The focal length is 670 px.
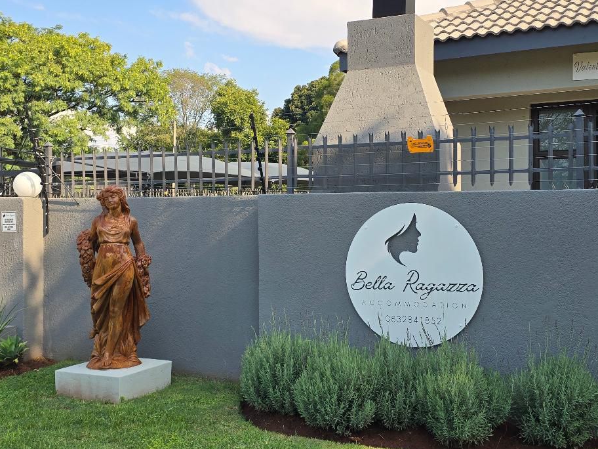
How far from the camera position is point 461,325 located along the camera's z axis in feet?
18.6

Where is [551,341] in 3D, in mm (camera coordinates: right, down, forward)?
(2044, 945, 5338)

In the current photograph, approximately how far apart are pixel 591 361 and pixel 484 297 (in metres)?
0.95

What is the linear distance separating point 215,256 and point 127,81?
22.9 m

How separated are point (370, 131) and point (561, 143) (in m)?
3.75

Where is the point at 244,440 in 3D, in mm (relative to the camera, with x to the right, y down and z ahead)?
(-402, 1609, 5079)

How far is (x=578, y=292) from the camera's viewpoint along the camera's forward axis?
17.1 feet

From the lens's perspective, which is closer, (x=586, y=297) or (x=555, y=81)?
(x=586, y=297)

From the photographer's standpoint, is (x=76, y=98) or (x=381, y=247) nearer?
(x=381, y=247)

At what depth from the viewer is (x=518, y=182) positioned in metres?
9.41

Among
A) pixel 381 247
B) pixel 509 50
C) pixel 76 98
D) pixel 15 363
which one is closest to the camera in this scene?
pixel 381 247

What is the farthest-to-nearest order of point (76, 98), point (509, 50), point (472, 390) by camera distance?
point (76, 98) > point (509, 50) > point (472, 390)

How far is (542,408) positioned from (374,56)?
426 centimetres

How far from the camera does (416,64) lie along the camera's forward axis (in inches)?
284

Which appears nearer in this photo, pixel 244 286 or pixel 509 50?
pixel 244 286

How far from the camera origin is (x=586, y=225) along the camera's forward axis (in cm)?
517

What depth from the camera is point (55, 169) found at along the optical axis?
8177 mm

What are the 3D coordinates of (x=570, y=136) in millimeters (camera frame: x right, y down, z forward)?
(2830, -911, 6755)

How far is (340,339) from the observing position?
620cm

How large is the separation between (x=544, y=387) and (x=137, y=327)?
3833mm

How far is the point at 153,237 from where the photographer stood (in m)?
7.58

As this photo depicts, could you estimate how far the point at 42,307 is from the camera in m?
8.21

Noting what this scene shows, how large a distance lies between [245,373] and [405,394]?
144 centimetres
